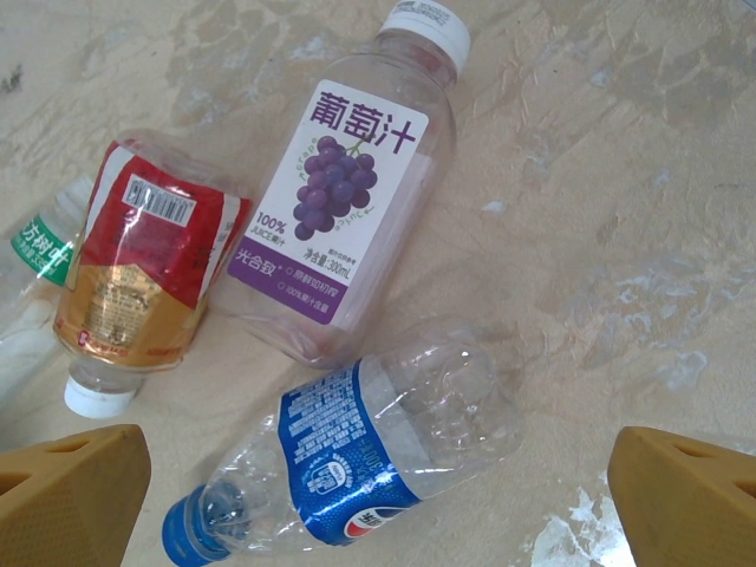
If the photo were cut vertically halfway between the red-labelled bottle at (142,278) and the grape-labelled bottle at (354,201), would the red-labelled bottle at (142,278) be on the right or left piece?
Answer: left
Viewing this image upside down (turned, not mirrored), which side of the crushed blue-labelled bottle at (354,455) is the red-labelled bottle at (142,278) on, left or right?
Answer: right
Ranked by vertical place in the image, with rank 1 nearest the top edge, which of the red-labelled bottle at (142,278) or the crushed blue-labelled bottle at (354,455) has the lower-numbered rank?
Answer: the red-labelled bottle
